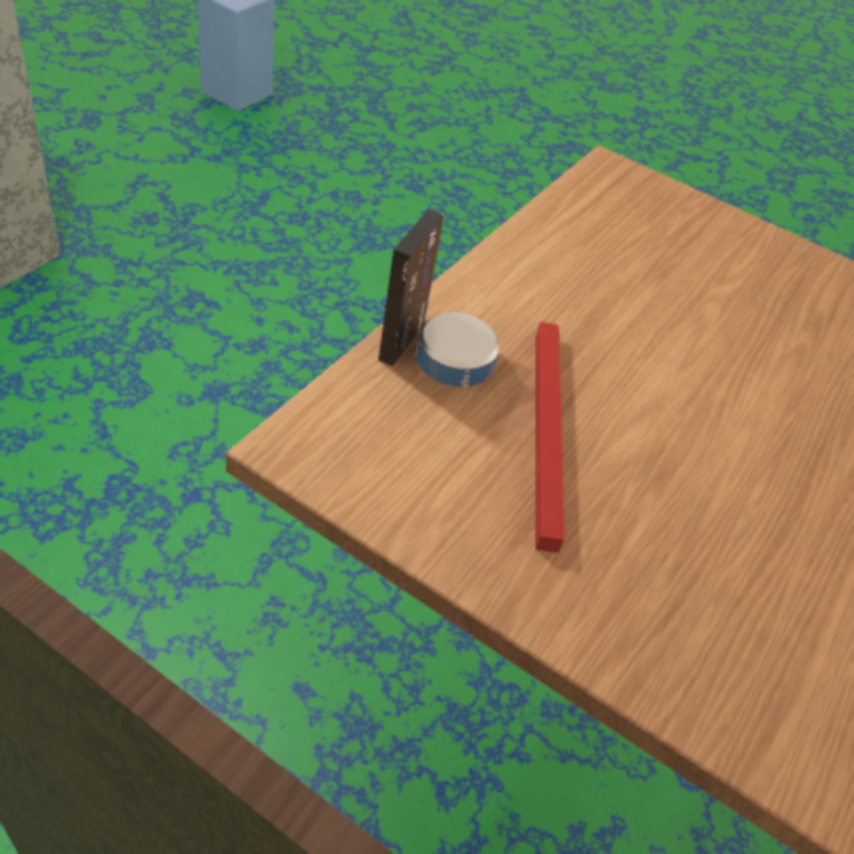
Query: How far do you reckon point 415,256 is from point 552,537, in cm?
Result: about 29cm
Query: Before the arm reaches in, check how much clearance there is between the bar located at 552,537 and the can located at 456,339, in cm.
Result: about 5cm
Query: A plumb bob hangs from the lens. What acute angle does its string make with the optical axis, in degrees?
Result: about 43°
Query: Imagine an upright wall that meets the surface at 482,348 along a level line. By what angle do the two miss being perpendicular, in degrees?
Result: about 1°
